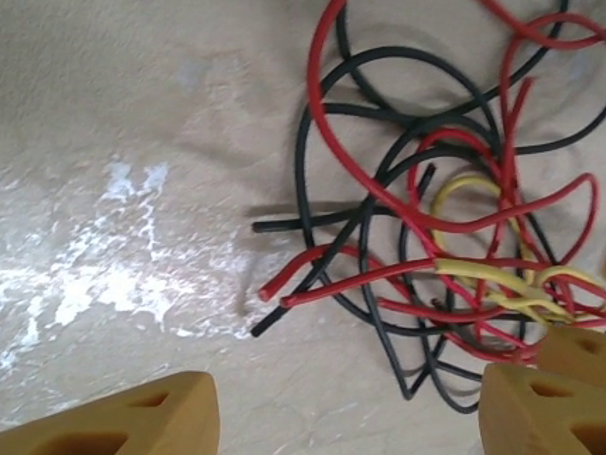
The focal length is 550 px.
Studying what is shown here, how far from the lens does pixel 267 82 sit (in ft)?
0.487

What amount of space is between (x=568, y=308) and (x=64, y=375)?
0.210 meters

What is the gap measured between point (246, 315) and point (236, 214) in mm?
37

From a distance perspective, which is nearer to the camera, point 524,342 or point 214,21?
point 214,21

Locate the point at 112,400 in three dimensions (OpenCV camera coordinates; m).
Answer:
(-0.027, 0.025, 0.083)

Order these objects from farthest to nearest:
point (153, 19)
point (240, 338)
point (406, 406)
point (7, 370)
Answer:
point (406, 406) → point (240, 338) → point (7, 370) → point (153, 19)

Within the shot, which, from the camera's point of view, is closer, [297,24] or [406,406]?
[297,24]

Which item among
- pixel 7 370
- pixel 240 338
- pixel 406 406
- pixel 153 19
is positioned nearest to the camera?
pixel 153 19

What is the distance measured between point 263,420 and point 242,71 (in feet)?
0.417

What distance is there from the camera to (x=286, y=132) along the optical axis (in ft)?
0.519

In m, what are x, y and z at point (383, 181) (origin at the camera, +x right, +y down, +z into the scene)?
(0.026, -0.015, 0.177)

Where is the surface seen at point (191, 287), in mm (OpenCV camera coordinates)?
(-32, 17, 165)

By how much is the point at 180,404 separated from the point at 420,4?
13.4 centimetres

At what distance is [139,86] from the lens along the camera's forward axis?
13.3 cm

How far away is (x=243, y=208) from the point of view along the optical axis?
0.532ft

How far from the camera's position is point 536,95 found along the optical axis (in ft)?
0.675

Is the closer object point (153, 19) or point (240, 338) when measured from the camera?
point (153, 19)

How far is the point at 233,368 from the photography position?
7.38 inches

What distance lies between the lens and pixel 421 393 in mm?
252

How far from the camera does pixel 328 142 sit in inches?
5.95

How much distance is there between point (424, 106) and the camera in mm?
180

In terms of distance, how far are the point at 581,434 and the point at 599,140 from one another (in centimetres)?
20.8

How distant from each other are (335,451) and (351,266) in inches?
3.63
